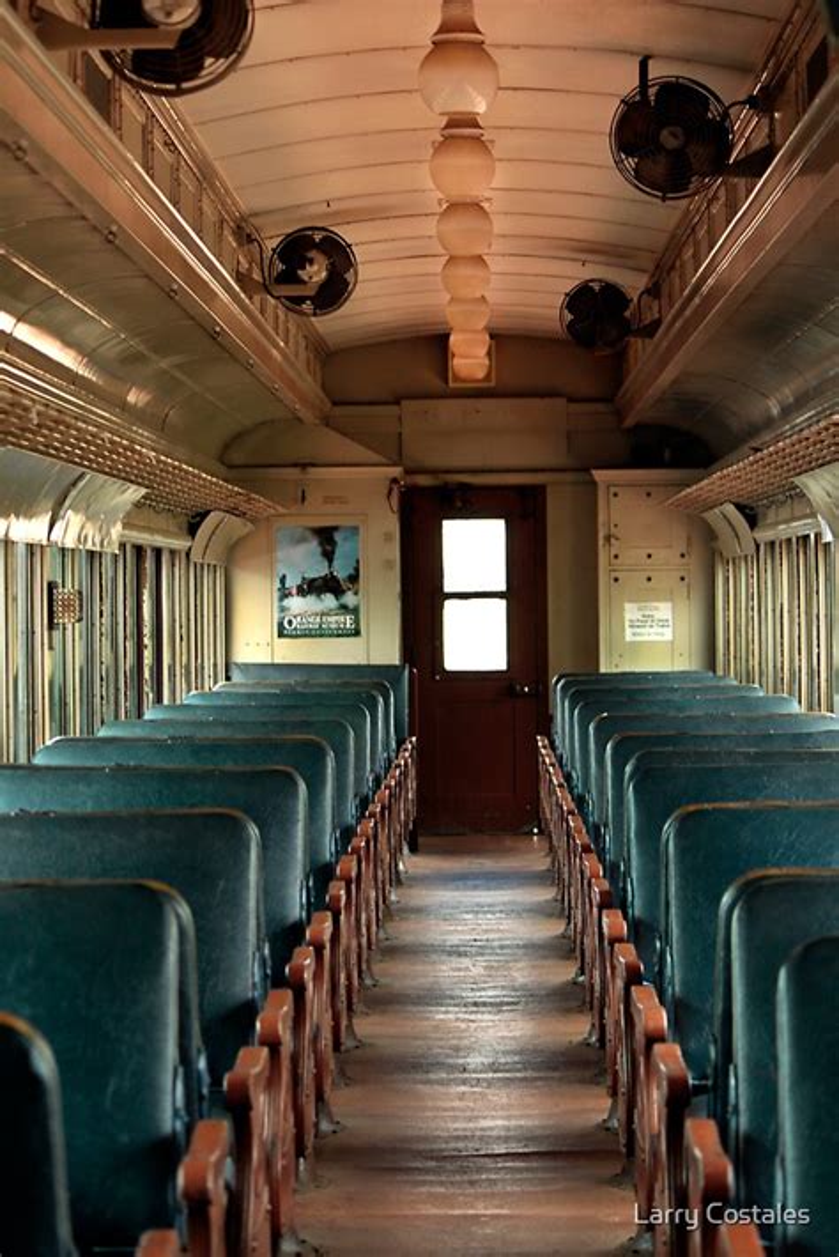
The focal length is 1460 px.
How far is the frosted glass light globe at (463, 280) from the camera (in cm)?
871.9
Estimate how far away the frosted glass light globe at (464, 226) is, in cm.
754.3
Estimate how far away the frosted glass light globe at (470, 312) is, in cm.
996.1
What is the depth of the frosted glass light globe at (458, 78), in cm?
537.9
